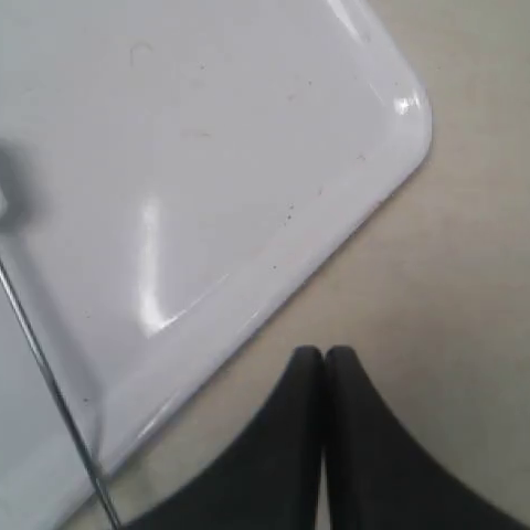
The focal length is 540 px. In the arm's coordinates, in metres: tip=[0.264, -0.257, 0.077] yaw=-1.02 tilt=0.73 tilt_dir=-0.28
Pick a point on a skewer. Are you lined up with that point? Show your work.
Skewer: at (46, 364)
Going straight down, the gripper lands at: (197, 354)
Offset right in the image ~ -0.045 m
Offset up in the image ~ -0.001 m
Image right, in the arm's axes = (cos(yaw), sin(yaw)) = (cos(-1.02), sin(-1.02)) = (0.523, -0.852)
Image up, in the arm's axes = (-sin(yaw), cos(yaw)) = (0.852, 0.523)
Move = offset right * image right + offset up * image up = -0.045 * (0.523, -0.852) + (-0.001) * (0.852, 0.523) = (-0.024, 0.038) m
Target = tip + move = (0.264, -0.257) + (-0.024, 0.038) = (0.240, -0.219) m
Distance to move = sqrt((-0.024)**2 + 0.038**2) = 0.045 m
Lined up (within 0.02 m)? 0.045 >= 0.02, so no
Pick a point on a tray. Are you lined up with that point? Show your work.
Tray: at (243, 166)
Going straight down, the gripper lands at: (197, 354)
Offset right in the image ~ 0.019 m
Offset up in the image ~ 0.068 m
Image right, in the arm's axes = (cos(yaw), sin(yaw)) = (cos(-1.02), sin(-1.02)) = (0.523, -0.852)
Image up, in the arm's axes = (-sin(yaw), cos(yaw)) = (0.852, 0.523)
Move = offset right * image right + offset up * image up = 0.019 * (0.523, -0.852) + 0.068 * (0.852, 0.523) = (0.068, 0.019) m
Target = tip + move = (0.264, -0.257) + (0.068, 0.019) = (0.332, -0.238) m
Distance to move = sqrt(0.068**2 + 0.019**2) = 0.071 m
Lined up (within 0.02 m)? 0.071 >= 0.02, so no
